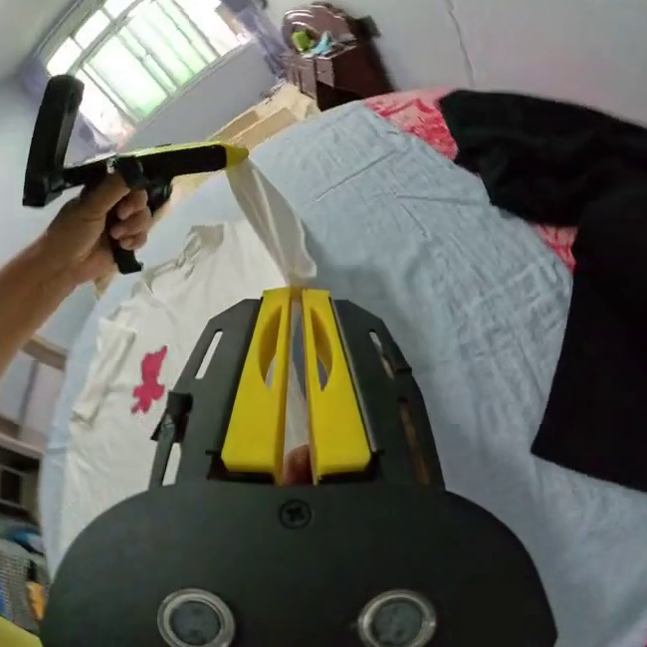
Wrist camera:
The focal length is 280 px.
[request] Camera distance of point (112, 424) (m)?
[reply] 0.436
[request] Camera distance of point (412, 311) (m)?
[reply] 0.314
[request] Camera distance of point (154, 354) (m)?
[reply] 0.475
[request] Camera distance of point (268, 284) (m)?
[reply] 0.426
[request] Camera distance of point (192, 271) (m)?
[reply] 0.576
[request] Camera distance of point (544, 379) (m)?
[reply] 0.218
